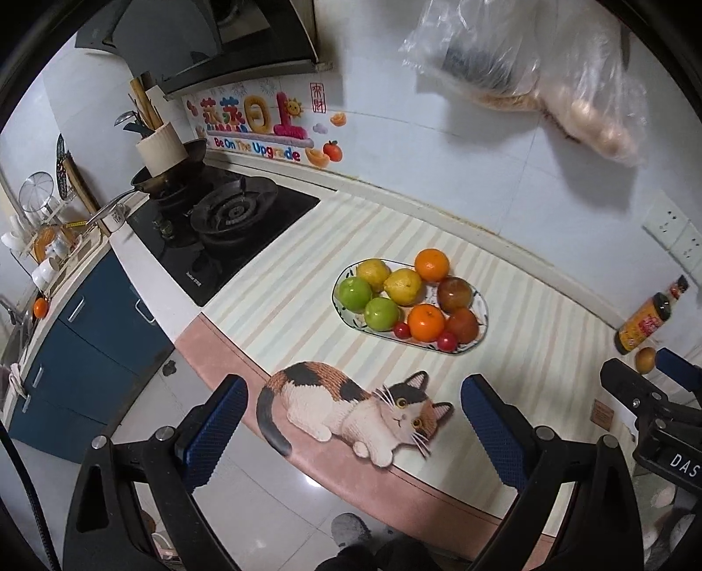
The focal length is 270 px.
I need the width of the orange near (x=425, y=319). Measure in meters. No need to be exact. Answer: 0.06 m
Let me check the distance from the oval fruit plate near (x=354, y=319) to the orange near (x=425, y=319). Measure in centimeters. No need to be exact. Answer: 12 cm
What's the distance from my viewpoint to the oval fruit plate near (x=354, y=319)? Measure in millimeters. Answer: 455 mm
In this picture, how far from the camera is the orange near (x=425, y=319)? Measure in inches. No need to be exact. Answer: 16 in
